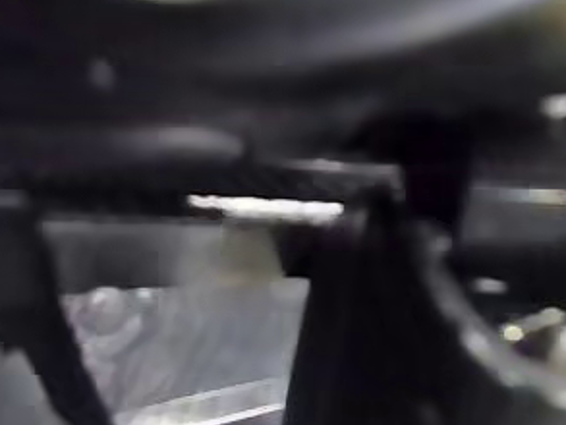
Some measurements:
How far does the spot at pixel (331, 113) lie from the point of view of this shot? Use a full sentence.
Looking through the camera, the spot at pixel (331, 113) is about 6 centimetres away.
Find the real distance, not the image one, between the spot at pixel (331, 113) and the spot at pixel (91, 267). Use a full sentence.
Measured point to point, the spot at pixel (331, 113) and the spot at pixel (91, 267) are 3 centimetres apart.
Given the spot at pixel (145, 29) and the spot at pixel (153, 259), return the one farther from the camera. Use a full sentence.
As for the spot at pixel (145, 29) and the spot at pixel (153, 259), the farther away is the spot at pixel (153, 259).
